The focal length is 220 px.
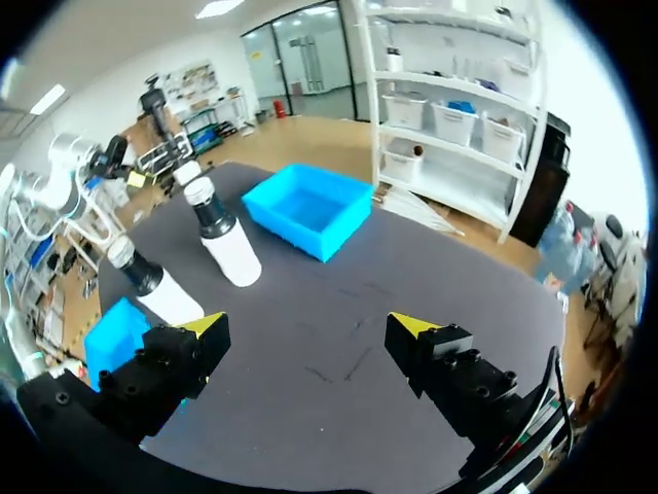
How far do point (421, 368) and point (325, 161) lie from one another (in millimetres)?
2436

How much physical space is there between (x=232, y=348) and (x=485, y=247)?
5.090 ft

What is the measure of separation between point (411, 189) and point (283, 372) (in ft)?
5.054

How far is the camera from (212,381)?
0.829 ft

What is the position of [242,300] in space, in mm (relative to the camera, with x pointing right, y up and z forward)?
(-130, -102, 352)

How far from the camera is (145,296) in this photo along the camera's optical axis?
0.217 metres

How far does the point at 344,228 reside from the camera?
386mm

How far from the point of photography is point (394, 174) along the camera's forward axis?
1.550m

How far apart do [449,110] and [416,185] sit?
64.3 centimetres

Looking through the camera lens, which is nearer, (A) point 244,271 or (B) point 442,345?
(B) point 442,345

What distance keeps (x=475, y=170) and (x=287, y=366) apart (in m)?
1.891

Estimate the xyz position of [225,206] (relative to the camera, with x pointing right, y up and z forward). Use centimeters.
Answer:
(-25.7, 9.8, 57.1)

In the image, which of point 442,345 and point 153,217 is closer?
point 442,345

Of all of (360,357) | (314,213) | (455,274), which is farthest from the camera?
(314,213)

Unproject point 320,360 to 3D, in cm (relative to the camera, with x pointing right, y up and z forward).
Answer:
(0.4, -16.5, 26.9)

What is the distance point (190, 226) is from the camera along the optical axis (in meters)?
0.530

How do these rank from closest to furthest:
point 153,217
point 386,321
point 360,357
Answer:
1. point 360,357
2. point 386,321
3. point 153,217

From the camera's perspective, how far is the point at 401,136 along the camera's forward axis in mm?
1272

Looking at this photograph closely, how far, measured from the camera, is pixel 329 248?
373 mm

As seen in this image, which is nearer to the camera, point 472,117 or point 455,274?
point 455,274

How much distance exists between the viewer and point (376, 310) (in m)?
0.310

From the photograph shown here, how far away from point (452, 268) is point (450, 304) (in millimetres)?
74

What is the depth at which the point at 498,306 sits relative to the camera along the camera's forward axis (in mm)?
263
